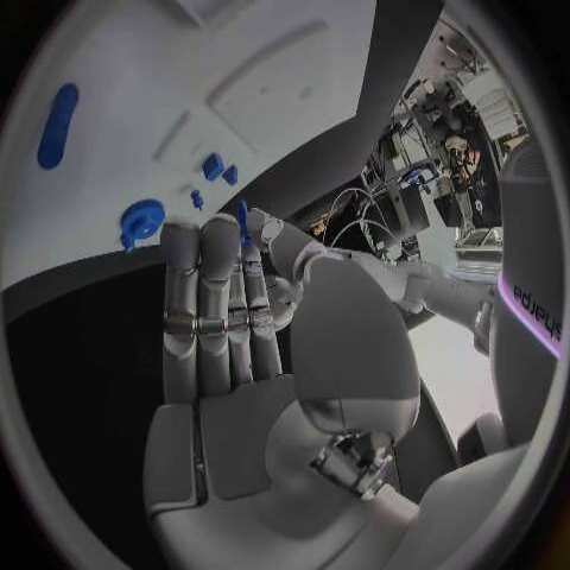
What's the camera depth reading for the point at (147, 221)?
15.3 centimetres.
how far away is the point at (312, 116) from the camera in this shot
16.4 centimetres.
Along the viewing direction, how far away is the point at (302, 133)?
19.2 centimetres.
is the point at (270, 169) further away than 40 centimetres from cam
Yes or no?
No.
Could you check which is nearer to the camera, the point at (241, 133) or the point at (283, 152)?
The point at (241, 133).
